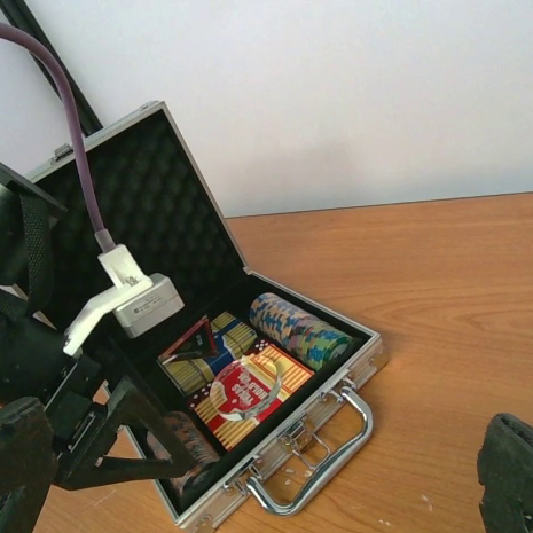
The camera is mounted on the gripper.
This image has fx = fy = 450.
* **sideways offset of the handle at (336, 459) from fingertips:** Right 4.8 cm.
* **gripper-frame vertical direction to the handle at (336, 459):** Down.
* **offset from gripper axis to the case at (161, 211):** Left 10.9 cm and down 8.1 cm.
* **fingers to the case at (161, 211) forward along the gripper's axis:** 35.5 cm.
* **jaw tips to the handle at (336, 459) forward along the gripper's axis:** 15.0 cm.
